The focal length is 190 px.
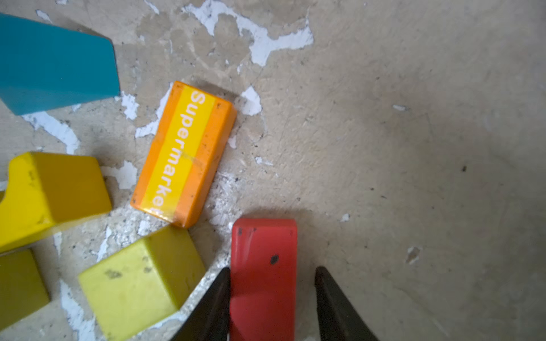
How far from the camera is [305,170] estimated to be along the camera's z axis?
0.100 meters

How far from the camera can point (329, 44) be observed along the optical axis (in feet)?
0.330

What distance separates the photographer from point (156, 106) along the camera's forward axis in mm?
102

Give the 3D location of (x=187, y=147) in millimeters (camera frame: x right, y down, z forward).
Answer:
(-38, -9, 87)

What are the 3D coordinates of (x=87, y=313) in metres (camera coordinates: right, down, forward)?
(-0.098, 0.071, 0.101)

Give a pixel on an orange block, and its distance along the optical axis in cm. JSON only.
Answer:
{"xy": [182, 153], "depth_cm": 8.7}

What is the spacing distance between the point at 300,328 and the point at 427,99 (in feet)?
0.421

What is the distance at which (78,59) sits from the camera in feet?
0.303

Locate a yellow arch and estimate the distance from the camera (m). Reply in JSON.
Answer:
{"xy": [50, 195], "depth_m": 0.076}

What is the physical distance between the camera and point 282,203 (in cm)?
10.0

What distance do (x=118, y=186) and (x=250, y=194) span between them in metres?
0.071

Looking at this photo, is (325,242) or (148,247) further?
(325,242)

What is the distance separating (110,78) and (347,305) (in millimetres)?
147

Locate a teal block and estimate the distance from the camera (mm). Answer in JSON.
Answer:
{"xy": [56, 64], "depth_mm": 87}

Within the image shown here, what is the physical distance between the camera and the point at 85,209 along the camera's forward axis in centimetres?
8.7

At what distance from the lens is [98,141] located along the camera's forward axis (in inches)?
4.04

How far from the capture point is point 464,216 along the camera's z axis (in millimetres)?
97

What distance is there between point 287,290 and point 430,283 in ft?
0.246

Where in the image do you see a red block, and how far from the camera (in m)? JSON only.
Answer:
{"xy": [263, 251], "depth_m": 0.084}

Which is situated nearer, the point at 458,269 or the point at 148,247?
the point at 148,247
